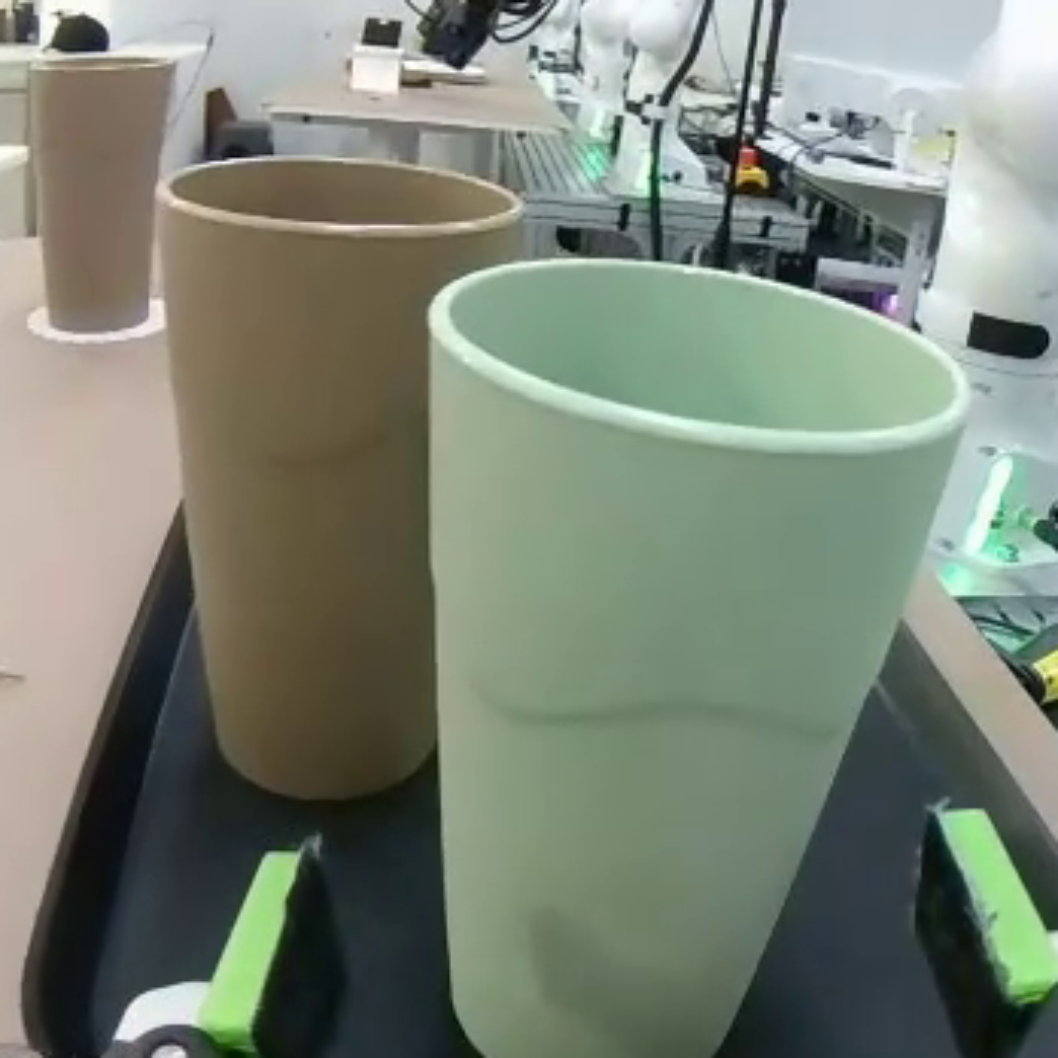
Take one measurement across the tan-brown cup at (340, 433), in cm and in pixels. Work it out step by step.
Actual size ≈ 16.4 cm
Edges: (340, 162), (340, 798)
Apparent size = 798 − 162 = 636 px
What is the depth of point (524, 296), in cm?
18.6
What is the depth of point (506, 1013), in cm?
19.4
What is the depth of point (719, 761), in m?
0.160
